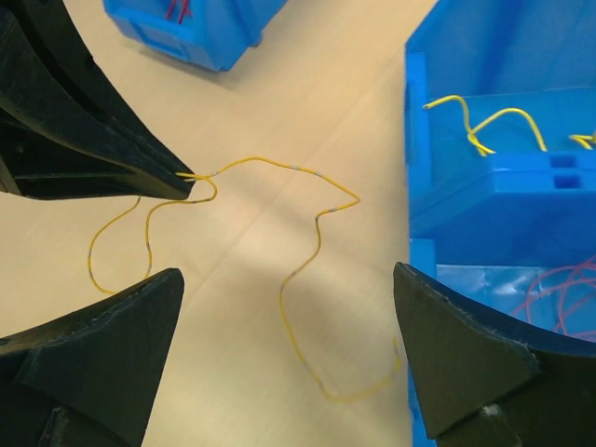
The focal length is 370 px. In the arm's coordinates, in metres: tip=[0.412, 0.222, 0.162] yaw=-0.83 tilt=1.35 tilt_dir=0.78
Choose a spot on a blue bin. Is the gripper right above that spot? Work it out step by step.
Blue bin: pixel (208, 36)
Going straight down, the gripper lands at: (330, 335)
Error right in the image ≈ -0.093 m
Error up in the image ≈ 0.263 m
Image right, in the arm's axes = (cos(yaw), sin(yaw)) = (cos(-0.83), sin(-0.83)) = (0.675, -0.738)
Image up, in the arm's axes = (-sin(yaw), cos(yaw)) = (0.738, 0.675)
Move = error right × image right + error up × image up = -0.093 × (0.675, -0.738) + 0.263 × (0.738, 0.675) = (0.131, 0.246) m
New position = tip + move = (0.412, 0.222) + (0.131, 0.246) = (0.543, 0.468) m
Distance to move = √(0.131² + 0.246²) = 0.279 m
Lined up (within 0.02 m)? 0.279 ≥ 0.02, so no
